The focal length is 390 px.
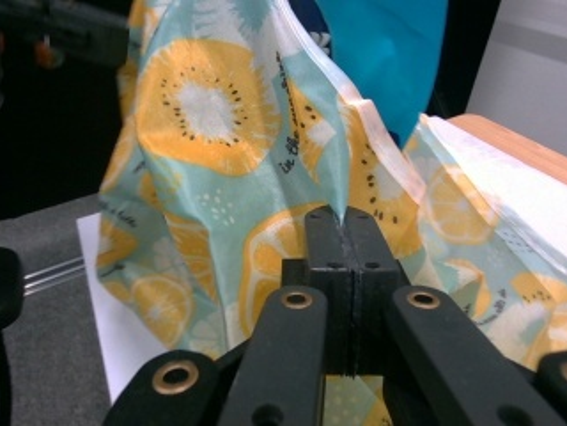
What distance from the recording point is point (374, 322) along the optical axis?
0.080 m

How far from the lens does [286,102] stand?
5.27 inches

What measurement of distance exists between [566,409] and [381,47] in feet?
0.413

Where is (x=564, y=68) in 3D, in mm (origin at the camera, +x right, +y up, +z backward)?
(967, 497, -1268)

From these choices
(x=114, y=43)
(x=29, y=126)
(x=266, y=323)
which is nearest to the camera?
(x=266, y=323)

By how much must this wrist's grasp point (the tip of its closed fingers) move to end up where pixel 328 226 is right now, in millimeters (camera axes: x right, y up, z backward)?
(-2, 3, 9)

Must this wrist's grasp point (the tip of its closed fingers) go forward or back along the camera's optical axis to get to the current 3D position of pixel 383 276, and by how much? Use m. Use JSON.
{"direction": "back", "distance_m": 0.033}

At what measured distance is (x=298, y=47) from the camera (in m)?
0.123

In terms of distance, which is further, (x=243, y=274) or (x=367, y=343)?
(x=243, y=274)

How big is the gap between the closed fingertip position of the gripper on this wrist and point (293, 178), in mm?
34

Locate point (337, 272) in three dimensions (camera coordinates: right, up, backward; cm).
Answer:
(1.1, -1.2, -8.0)

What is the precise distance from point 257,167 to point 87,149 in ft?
4.265

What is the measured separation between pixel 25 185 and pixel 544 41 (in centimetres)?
180.8

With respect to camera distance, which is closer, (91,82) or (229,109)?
(229,109)

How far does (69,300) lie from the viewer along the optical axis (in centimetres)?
119.5

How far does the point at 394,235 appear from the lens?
0.139 metres

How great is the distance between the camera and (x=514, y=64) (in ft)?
4.661

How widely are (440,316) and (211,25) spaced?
13.7 centimetres

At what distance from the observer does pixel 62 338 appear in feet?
3.596

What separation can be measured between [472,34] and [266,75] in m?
1.385

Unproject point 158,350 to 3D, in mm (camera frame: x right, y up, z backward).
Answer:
(-91, -101, -287)

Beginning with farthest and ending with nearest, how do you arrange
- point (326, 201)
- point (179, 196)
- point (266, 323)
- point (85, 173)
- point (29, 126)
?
1. point (85, 173)
2. point (29, 126)
3. point (179, 196)
4. point (326, 201)
5. point (266, 323)

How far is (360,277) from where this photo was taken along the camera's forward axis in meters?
0.079

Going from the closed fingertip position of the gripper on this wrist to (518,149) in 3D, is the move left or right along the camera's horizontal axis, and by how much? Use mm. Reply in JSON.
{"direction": "right", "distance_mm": 306}

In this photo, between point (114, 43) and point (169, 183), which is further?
point (114, 43)

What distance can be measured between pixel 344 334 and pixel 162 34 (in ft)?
0.446

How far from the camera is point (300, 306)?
0.069 m
